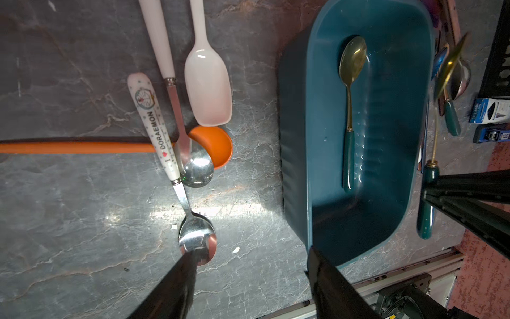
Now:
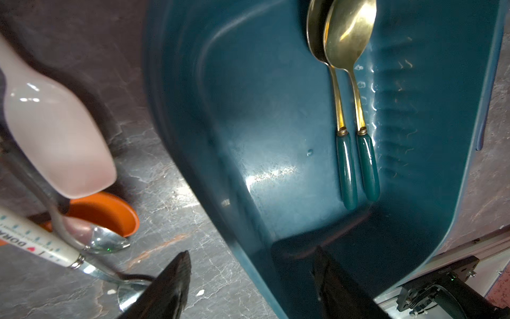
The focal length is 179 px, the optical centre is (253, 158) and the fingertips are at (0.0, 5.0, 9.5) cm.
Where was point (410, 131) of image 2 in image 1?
[382, 143]
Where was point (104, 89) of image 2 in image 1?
[233, 66]
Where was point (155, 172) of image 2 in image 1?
[241, 129]
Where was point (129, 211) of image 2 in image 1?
[230, 146]
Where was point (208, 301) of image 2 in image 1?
[239, 262]
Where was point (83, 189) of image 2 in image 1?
[209, 120]
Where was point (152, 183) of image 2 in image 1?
[236, 136]
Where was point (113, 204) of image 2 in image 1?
[220, 138]
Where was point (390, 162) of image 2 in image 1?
[369, 165]
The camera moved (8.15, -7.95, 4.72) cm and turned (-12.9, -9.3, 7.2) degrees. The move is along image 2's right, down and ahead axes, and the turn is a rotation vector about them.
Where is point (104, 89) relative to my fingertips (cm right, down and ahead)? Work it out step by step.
In image 1: (233, 66)
Lens distortion: small
Without the rotation = (233, 66) rotated by (12.9, 9.3, -7.2) degrees = (246, 11)
Shift in x = 246 - 104 = 142 px
Pixels from centre = 246 - 253 = -7 px
Depth = (focal length · move right - pixels from centre · move ahead) / shift = (179 · 8.15 - (-7) · 4.72) / 142 = (1458.85 - (-33.04)) / 142 = 1491.89 / 142 = 10.5 cm
Right of the camera ≈ -8.7 cm
Down from the camera ≈ -3.8 cm
Offset = (right, down, depth) - fingertips = (-8.7, -3.8, 10.5) - (0.0, 5.0, 9.5) = (-8.7, -8.8, 1.0) cm
Between the fingers? no
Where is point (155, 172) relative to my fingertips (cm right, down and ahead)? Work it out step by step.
In image 1: (241, 129)
Lens distortion: small
Without the rotation = (241, 129) rotated by (12.9, 9.3, -7.2) degrees = (264, 85)
Shift in x = 264 - 155 = 109 px
Pixels from centre = 264 - 253 = 11 px
Depth = (focal length · move right - pixels from centre · move ahead) / shift = (179 · 8.15 - 11 · 4.72) / 109 = (1458.85 - 51.92) / 109 = 1406.93 / 109 = 12.9 cm
Right of the camera = (x - centre x) · depth / focal length = (155 - 253) · 12.9 / 179 = -7.1 cm
Down from the camera = (y - centre y) · depth / focal length = (172 - 158) · 12.9 / 179 = 1.0 cm
Offset = (right, down, depth) - fingertips = (-7.1, 1.0, 12.9) - (0.0, 5.0, 9.5) = (-7.1, -4.0, 3.4) cm
Between the fingers? no
